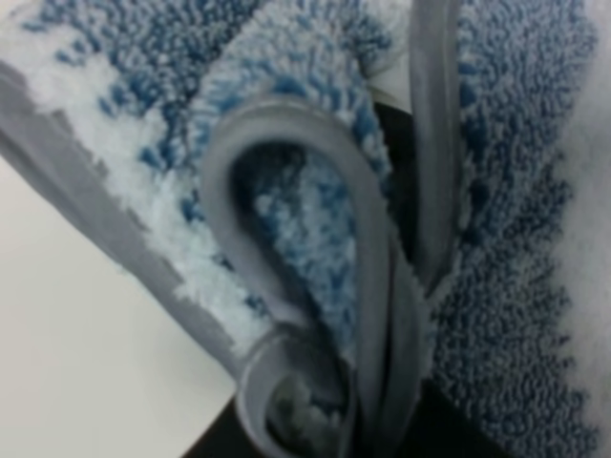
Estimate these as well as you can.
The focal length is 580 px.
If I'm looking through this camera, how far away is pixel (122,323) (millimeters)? 180
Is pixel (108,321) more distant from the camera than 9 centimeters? Yes
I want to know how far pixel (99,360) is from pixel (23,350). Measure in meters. 0.02
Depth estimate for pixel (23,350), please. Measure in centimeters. 18
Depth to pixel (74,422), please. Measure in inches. 7
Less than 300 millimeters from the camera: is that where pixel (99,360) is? Yes
